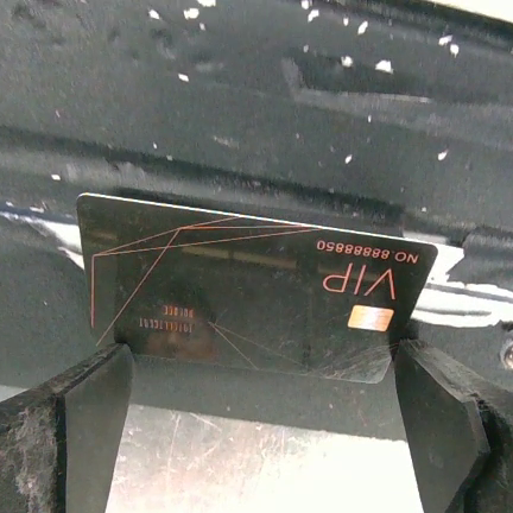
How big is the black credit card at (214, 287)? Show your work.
True span ≈ 8.6 cm
Edge pixels: (87, 269), (410, 316)
Span in the image = √((410 − 87)² + (316 − 269)²) = 326 px
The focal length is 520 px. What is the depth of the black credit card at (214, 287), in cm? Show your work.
Distance from the camera = focal length × true span ÷ span in the image = 520 × 8.6 ÷ 326 = 13.7 cm
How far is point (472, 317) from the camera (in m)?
0.143
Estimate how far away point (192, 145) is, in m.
0.120
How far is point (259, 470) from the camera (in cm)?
18.5
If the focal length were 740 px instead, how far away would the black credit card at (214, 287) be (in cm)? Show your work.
Distance from the camera = focal length × true span ÷ span in the image = 740 × 8.6 ÷ 326 = 19.5 cm
